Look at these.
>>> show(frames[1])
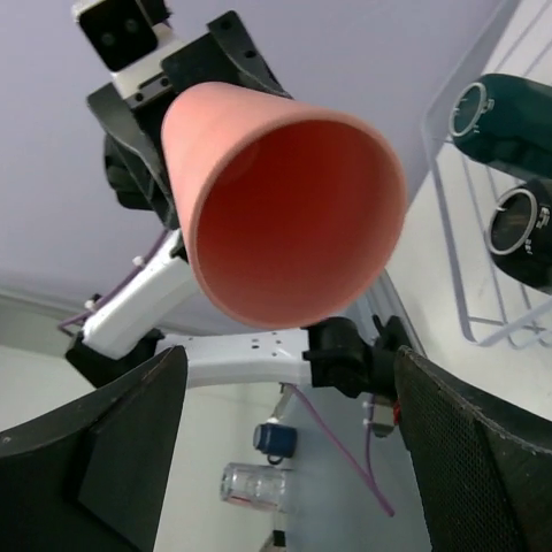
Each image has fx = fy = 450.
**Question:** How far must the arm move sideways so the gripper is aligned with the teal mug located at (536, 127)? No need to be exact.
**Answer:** right 0.20 metres

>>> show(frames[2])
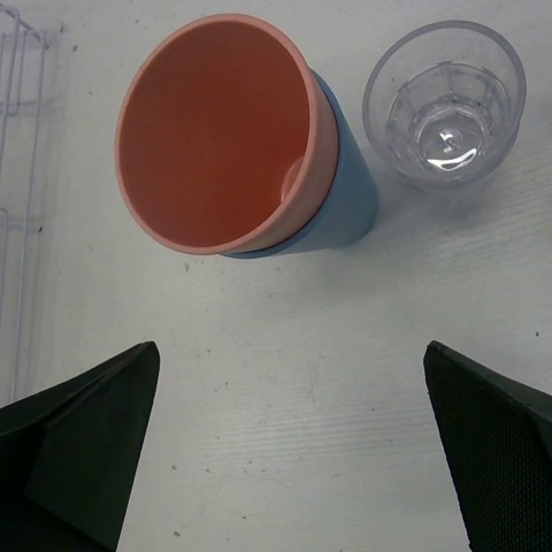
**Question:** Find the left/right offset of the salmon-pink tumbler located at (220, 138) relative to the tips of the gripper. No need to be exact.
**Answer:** left 0.03 metres

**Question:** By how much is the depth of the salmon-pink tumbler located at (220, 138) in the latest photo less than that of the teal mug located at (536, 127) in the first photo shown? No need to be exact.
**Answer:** 0.14 metres

